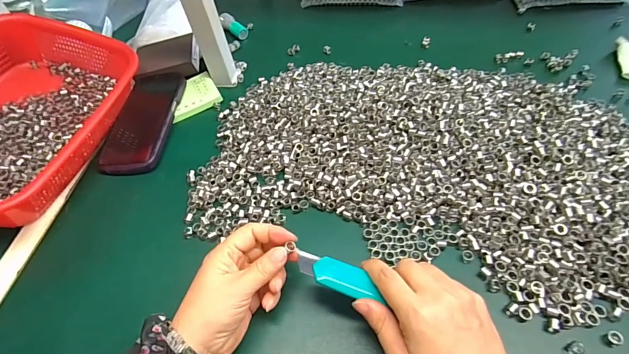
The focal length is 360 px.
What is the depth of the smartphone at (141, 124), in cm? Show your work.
Edge pixels: (159, 74), (123, 175)
True size parallel to the image plane ≈ 14.7 cm
Size in pixels = √((159 - 123)² + (175 - 74)²) = 107 px
Distance from the camera = focal length × true size / size in pixels = 360 × 14.7 / 107 = 49.5 cm
